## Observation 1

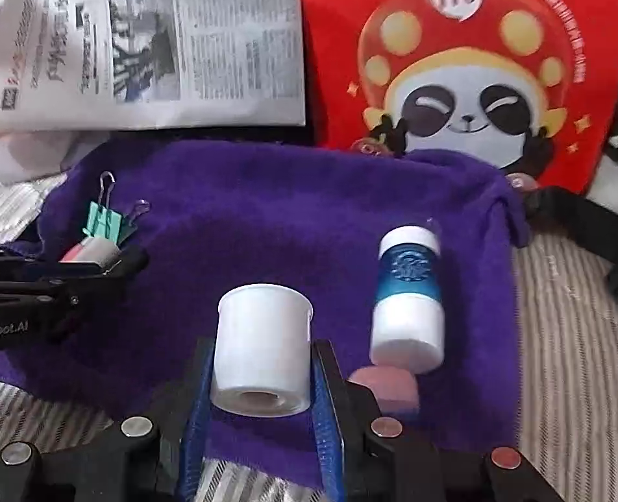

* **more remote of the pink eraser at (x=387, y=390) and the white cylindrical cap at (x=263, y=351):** pink eraser
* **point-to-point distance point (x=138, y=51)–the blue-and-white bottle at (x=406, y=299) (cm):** 26.1
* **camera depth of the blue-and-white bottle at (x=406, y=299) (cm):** 18.9
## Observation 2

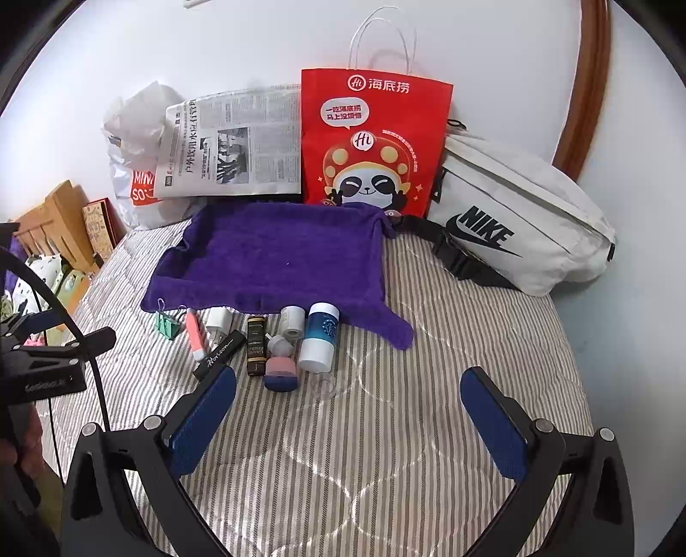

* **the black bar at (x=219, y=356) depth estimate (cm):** 27.7
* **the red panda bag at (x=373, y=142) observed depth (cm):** 37.0
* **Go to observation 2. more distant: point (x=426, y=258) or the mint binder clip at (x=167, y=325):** point (x=426, y=258)
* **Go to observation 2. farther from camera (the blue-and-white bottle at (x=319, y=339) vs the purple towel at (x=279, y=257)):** purple towel
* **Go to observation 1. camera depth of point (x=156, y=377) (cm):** 20.1
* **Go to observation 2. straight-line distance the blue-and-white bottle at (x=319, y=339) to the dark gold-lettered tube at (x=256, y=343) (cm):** 8.1
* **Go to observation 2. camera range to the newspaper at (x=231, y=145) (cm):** 37.8
